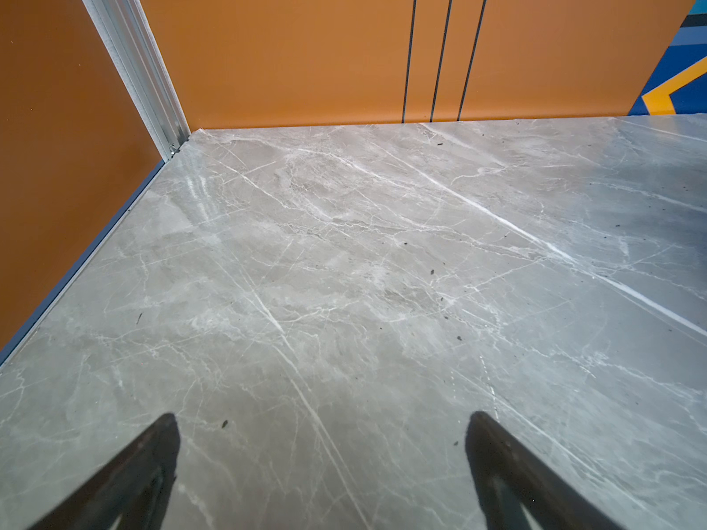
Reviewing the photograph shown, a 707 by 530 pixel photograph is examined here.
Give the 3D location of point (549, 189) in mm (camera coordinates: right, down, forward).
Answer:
(178, -65, 288)

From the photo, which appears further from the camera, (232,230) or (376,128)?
(376,128)

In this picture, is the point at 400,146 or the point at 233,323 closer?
the point at 233,323

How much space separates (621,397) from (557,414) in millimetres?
36

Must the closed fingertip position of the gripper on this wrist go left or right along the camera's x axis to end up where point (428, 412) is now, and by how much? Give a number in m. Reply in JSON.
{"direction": "right", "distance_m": 0.049}

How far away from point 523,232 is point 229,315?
239 mm

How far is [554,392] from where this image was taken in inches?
6.85

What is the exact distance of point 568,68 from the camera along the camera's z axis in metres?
0.374

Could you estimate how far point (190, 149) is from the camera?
36.8 centimetres

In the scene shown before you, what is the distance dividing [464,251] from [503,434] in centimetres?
17.1

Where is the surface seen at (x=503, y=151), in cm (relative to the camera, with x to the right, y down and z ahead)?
(15.9, -11.5, 33.3)

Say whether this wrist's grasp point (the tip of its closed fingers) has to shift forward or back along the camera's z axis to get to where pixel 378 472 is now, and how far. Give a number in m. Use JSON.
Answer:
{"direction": "forward", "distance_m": 0.055}

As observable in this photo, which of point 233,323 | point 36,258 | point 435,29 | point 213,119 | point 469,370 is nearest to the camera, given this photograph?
point 469,370

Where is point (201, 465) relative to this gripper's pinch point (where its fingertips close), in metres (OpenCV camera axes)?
(-0.071, 0.049, 0.056)

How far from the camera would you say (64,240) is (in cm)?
28.6

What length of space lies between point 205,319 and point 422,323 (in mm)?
152

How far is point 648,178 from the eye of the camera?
294mm

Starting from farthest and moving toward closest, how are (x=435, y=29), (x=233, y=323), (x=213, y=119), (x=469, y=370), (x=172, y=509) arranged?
(x=213, y=119), (x=435, y=29), (x=233, y=323), (x=469, y=370), (x=172, y=509)

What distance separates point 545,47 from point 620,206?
20.8 centimetres

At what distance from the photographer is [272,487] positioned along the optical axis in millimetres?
145

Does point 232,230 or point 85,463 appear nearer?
point 85,463

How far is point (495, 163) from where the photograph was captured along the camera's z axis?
319 millimetres

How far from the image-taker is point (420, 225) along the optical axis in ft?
0.863

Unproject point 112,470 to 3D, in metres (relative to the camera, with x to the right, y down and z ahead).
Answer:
(-0.056, 0.044, 0.064)

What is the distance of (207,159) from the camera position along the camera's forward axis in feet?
1.149

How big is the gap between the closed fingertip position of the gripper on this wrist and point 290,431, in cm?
7.9

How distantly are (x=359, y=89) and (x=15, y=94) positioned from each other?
0.355 meters
